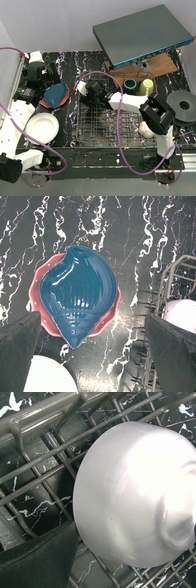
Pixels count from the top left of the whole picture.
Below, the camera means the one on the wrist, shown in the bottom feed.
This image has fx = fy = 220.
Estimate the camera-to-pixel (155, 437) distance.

127 millimeters

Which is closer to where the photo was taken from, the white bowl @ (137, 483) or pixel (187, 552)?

The white bowl @ (137, 483)

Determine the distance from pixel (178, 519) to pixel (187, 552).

132 millimeters

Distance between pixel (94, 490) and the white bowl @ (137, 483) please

27 millimeters

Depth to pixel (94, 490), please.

132 millimeters

